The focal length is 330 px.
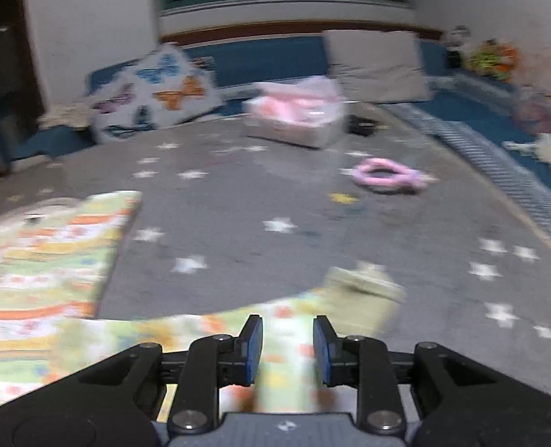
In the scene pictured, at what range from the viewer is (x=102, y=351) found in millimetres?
177

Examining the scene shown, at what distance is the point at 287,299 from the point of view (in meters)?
0.23

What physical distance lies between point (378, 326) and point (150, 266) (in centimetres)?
19.1

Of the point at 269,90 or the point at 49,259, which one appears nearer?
the point at 49,259

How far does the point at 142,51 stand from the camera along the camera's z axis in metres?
1.67

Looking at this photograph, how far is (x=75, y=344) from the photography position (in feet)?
0.60

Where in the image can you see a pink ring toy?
[385,172]

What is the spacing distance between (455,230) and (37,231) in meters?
0.47

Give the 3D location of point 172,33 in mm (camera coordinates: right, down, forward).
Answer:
(-741, -1371, 2016)

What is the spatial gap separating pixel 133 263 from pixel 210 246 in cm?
7.2

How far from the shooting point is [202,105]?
4.860 ft

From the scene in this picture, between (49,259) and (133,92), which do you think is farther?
(133,92)

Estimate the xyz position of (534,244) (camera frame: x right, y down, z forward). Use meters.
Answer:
(0.256, 0.016, 0.254)

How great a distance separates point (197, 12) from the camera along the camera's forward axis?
78.45 inches

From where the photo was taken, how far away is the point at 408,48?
1.69m

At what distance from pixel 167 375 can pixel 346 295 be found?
0.510 ft

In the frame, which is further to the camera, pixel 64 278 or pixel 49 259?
pixel 49 259

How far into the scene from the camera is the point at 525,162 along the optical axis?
106.2 cm
